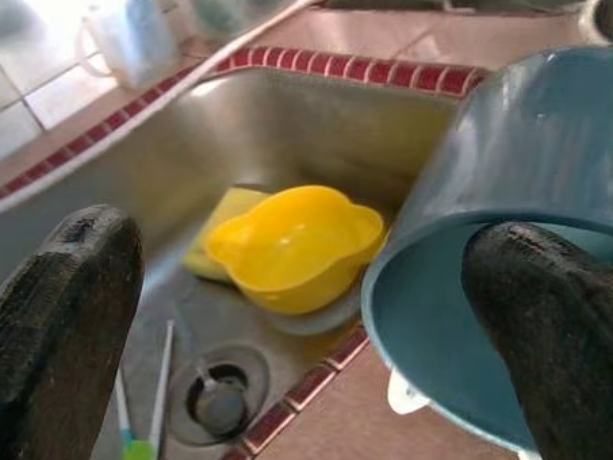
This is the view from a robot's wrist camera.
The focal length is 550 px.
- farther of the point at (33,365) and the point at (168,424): point at (168,424)
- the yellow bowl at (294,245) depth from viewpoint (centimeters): 44.7
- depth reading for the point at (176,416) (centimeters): 40.4
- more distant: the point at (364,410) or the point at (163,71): point at (163,71)
